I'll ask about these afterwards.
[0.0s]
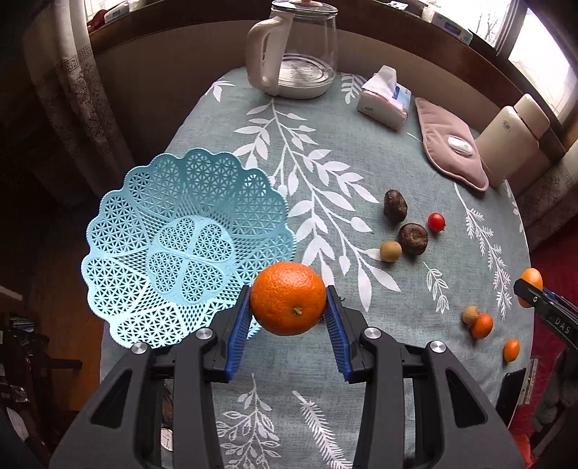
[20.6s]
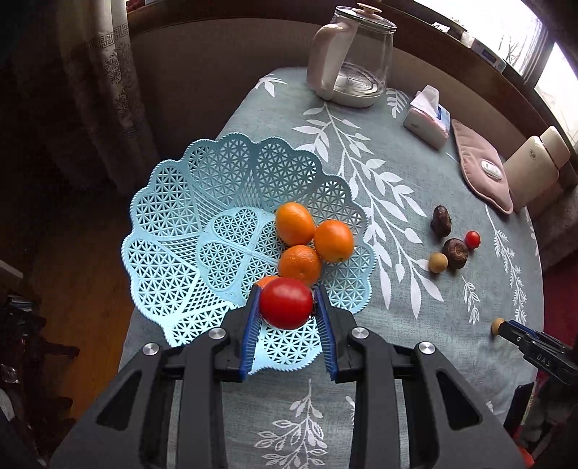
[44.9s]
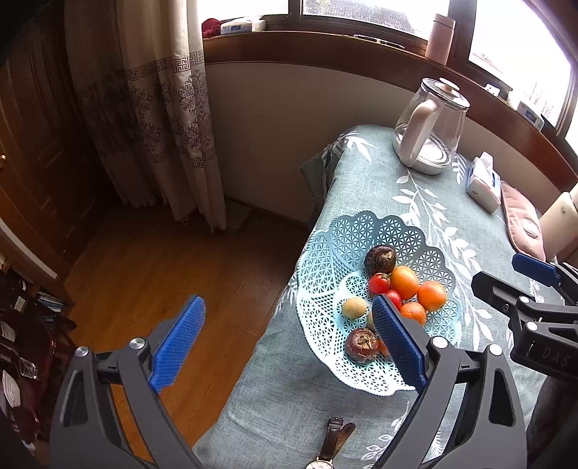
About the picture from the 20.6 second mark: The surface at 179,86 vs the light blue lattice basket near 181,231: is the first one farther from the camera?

yes

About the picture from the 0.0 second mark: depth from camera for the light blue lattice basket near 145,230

21.7 centimeters

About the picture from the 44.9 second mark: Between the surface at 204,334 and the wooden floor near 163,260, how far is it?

47.3 centimeters

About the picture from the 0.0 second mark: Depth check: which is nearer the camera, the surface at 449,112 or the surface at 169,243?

the surface at 169,243

